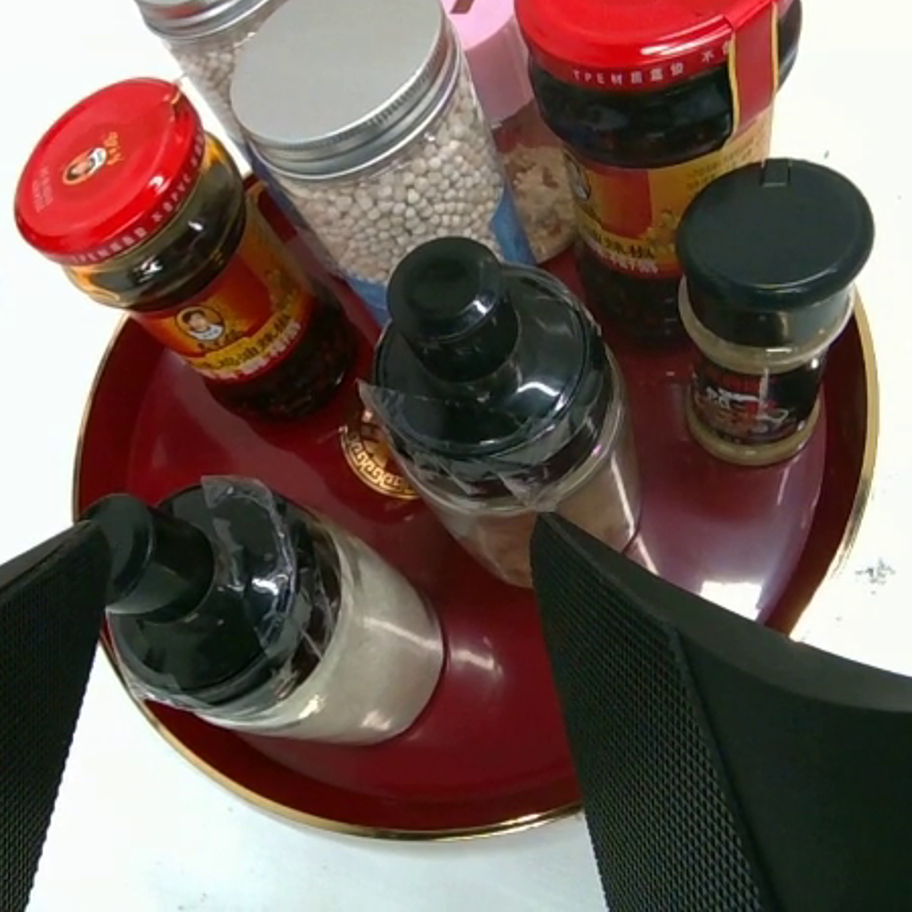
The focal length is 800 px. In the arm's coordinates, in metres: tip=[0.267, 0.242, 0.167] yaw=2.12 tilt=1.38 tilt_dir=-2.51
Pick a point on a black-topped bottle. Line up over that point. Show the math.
Black-topped bottle: at (492, 393)
Where the gripper would land: (507, 677)
Gap right in the image ≈ 0.029 m
Gap up in the image ≈ 0.040 m
Image right, in the arm's axes = (cos(yaw), sin(yaw)) = (cos(2.12), sin(2.12)) = (-0.522, 0.853)
Image up, in the arm's axes = (-sin(yaw), cos(yaw)) = (-0.853, -0.522)
Move = gap right × image right + gap up × image up = 0.029 × (-0.522, 0.853) + 0.040 × (-0.853, -0.522) = (-0.049, 0.004) m
New position = tip + move = (0.267, 0.242) + (-0.049, 0.004) = (0.218, 0.246) m
Distance to move = √((-0.049)² + 0.004²) = 0.049 m
Lined up already (within 0.02 m)? 0.049 ≥ 0.02, so no
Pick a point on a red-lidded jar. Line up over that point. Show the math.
Red-lidded jar: at (131, 196)
Where the gripper would land: (507, 677)
Gap right in the image ≈ -0.061 m
Gap up in the image ≈ 0.113 m
Image right, in the arm's axes = (cos(yaw), sin(yaw)) = (cos(2.12), sin(2.12)) = (-0.522, 0.853)
Image up, in the arm's axes = (-sin(yaw), cos(yaw)) = (-0.853, -0.522)
Move = gap right × image right + gap up × image up = -0.061 × (-0.522, 0.853) + 0.113 × (-0.853, -0.522) = (-0.065, -0.111) m
New position = tip + move = (0.267, 0.242) + (-0.065, -0.111) = (0.202, 0.131) m
Distance to move = √((-0.065)² + (-0.111)²) = 0.129 m
Lined up already (within 0.02 m)? 0.129 ≥ 0.02, so no
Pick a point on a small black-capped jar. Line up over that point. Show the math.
Small black-capped jar: at (776, 236)
Where the gripper would land: (507, 677)
Gap right in the image ≈ 0.095 m
Gap up in the image ≈ 0.069 m
Image right, in the arm's axes = (cos(yaw), sin(yaw)) = (cos(2.12), sin(2.12)) = (-0.522, 0.853)
Image up, in the arm's axes = (-sin(yaw), cos(yaw)) = (-0.853, -0.522)
Move = gap right × image right + gap up × image up = 0.095 × (-0.522, 0.853) + 0.069 × (-0.853, -0.522) = (-0.108, 0.045) m
New position = tip + move = (0.267, 0.242) + (-0.108, 0.045) = (0.159, 0.287) m
Distance to move = √((-0.108)² + 0.045²) = 0.117 m
Lined up already (within 0.02 m)? 0.117 ≥ 0.02, so no
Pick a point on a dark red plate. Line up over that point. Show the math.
Dark red plate: at (750, 537)
Where the gripper would land: (507, 677)
Gap right in the image ≈ 0.083 m
Gap up in the image ≈ 0.036 m
Image right, in the arm's axes = (cos(yaw), sin(yaw)) = (cos(2.12), sin(2.12)) = (-0.522, 0.853)
Image up, in the arm's axes = (-sin(yaw), cos(yaw)) = (-0.853, -0.522)
Move = gap right × image right + gap up × image up = 0.083 × (-0.522, 0.853) + 0.036 × (-0.853, -0.522) = (-0.074, 0.052) m
New position = tip + move = (0.267, 0.242) + (-0.074, 0.052) = (0.193, 0.294) m
Distance to move = √((-0.074)² + 0.052²) = 0.090 m
Lined up already (within 0.02 m)? 0.090 ≥ 0.02, so no
